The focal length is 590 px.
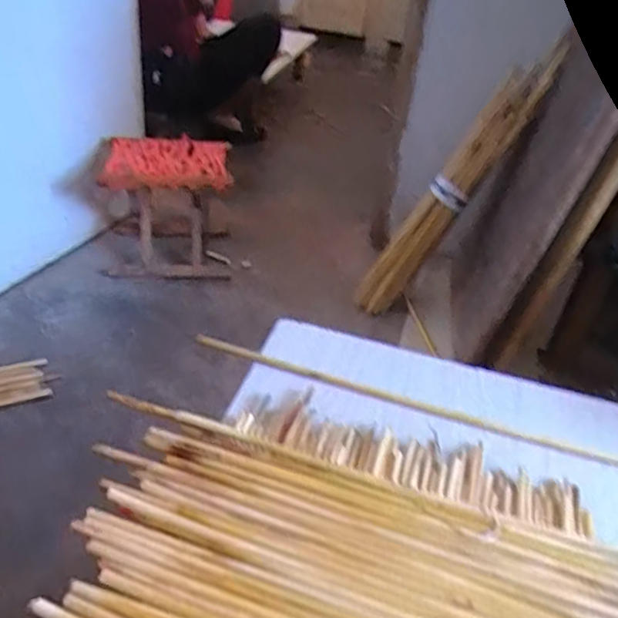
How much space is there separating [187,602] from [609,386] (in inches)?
37.04

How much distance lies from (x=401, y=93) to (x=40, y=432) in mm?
994

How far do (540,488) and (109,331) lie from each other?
0.905m

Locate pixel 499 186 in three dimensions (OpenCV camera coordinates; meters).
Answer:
(0.377, -0.243, 1.175)

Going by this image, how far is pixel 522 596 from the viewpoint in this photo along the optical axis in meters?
0.489

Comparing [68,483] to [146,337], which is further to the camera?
[146,337]

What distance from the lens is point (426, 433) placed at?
64.1cm

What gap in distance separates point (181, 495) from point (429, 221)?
2.654 ft

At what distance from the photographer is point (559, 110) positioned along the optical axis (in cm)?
102.3

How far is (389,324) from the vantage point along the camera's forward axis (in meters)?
1.304

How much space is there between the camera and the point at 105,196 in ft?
4.486

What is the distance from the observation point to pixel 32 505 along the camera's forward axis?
0.888 metres

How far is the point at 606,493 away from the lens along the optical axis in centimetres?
59.7

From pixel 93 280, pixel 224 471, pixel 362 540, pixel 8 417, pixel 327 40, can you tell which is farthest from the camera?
pixel 327 40

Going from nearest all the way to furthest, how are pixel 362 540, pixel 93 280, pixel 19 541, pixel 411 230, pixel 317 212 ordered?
pixel 362 540 < pixel 19 541 < pixel 411 230 < pixel 93 280 < pixel 317 212

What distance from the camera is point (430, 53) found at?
3.964 feet

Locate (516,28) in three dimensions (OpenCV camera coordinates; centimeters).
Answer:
(41.0, -55.5, 117.3)

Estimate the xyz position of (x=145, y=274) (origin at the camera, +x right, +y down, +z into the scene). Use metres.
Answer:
(-0.376, -0.079, 1.366)

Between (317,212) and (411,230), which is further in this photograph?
(317,212)

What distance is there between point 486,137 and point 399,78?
29.3cm

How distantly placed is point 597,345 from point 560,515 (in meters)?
0.669

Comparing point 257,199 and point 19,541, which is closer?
point 19,541

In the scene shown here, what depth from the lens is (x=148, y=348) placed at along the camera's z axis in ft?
3.925
